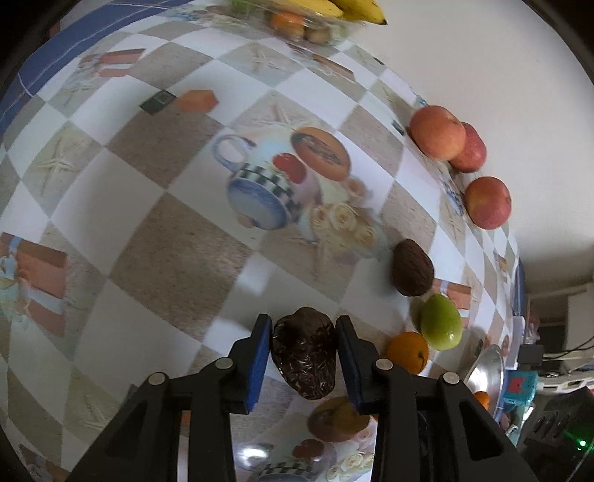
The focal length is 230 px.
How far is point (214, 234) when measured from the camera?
12.4 cm

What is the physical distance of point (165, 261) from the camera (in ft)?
0.361

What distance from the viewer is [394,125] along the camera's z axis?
0.212 metres

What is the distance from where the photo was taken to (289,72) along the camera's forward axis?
163 millimetres

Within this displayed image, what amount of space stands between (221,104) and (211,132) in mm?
31

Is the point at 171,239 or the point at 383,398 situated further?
the point at 171,239

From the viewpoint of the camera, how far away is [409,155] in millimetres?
207

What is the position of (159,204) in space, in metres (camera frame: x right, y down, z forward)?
(-0.083, -0.033, 0.112)

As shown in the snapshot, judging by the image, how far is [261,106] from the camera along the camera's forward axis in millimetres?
146

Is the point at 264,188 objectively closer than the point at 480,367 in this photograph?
Yes

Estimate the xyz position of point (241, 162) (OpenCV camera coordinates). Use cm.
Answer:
(-3.9, -6.4, 13.6)

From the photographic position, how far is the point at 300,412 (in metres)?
0.127

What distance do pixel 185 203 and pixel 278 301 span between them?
0.081m

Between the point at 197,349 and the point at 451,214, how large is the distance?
0.281m

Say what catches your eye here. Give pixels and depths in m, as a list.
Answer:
- dark brown wrinkled fruit (305,357): 0.100 m

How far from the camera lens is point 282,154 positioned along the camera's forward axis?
14.8 cm

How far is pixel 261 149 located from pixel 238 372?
0.136 meters

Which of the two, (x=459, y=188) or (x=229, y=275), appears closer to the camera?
(x=229, y=275)
